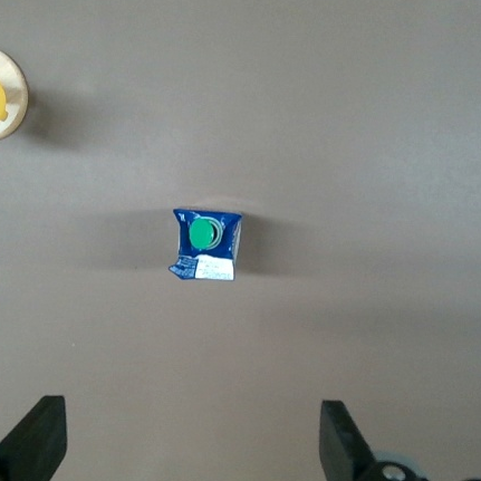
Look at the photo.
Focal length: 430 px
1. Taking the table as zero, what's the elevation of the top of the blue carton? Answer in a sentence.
The top of the blue carton is 20.0 cm above the table.
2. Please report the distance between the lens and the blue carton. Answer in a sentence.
From the look of it, the blue carton is 43.5 cm from the camera.
